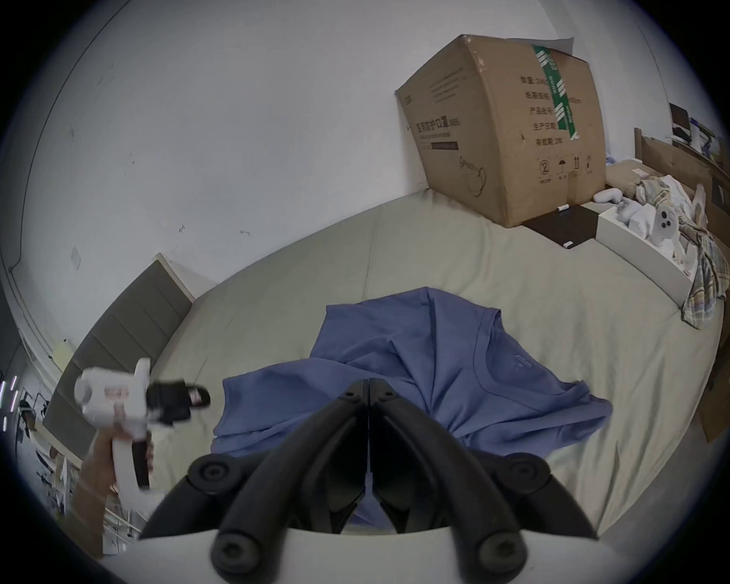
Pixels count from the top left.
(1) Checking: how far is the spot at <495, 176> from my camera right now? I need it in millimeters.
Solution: 440
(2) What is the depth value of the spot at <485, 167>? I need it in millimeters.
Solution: 459
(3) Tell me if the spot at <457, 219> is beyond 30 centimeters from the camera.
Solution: Yes
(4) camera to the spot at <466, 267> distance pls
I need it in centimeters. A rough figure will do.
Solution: 42
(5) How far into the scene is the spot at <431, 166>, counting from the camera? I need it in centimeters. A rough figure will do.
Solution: 82
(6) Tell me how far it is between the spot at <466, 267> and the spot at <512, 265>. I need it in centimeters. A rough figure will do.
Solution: 10
